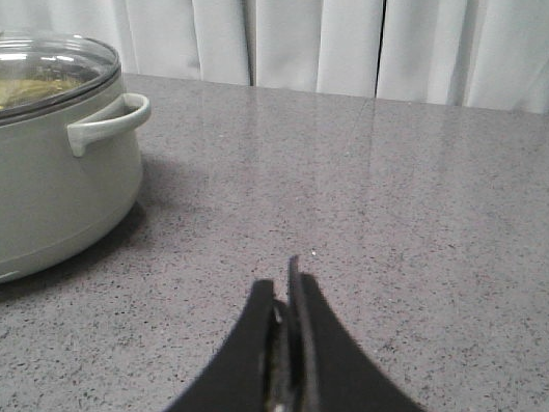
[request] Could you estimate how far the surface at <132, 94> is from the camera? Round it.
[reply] ~40 cm.
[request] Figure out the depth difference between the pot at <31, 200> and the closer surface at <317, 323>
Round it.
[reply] ~27 cm.
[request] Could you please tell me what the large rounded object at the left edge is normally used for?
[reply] It is normally used for cooking food.
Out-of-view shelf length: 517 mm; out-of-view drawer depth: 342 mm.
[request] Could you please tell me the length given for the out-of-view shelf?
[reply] The length given for the shelf is 517 mm.
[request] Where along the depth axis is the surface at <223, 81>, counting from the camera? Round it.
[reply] ~82 cm.
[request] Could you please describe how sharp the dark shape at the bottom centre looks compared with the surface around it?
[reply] The dark shape looks blurry, while the speckled surface around it is fairly sharp.
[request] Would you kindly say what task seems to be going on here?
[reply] The exact task isn't clear from this photo, but the gripper is over a speckled surface and may be about to handle something nearby.
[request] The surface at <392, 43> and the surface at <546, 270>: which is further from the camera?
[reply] The surface at <392, 43>.
